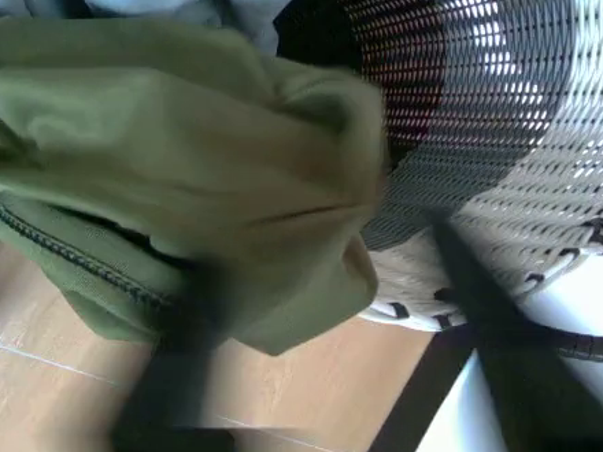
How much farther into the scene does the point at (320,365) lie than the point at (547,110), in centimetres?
26.8
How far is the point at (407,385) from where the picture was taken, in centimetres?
84.5
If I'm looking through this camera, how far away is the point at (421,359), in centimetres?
84.6
